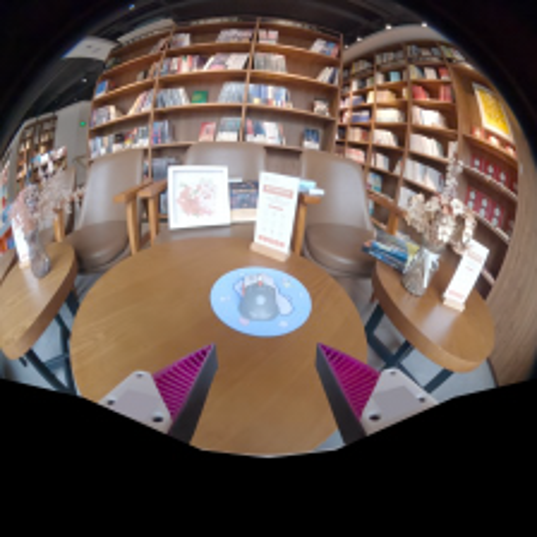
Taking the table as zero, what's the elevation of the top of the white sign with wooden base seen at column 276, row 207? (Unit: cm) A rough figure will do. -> It reaches 20 centimeters.
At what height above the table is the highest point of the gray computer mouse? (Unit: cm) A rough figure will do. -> It reaches 4 centimeters.
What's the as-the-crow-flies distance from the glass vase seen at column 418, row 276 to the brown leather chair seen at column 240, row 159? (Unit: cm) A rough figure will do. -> It's about 97 centimeters.
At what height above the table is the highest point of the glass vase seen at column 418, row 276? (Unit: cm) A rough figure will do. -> Its top is 14 centimeters up.
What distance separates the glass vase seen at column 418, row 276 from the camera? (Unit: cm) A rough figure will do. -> 46 centimeters.
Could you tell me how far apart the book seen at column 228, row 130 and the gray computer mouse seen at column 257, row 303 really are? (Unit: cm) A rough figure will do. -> approx 177 centimeters
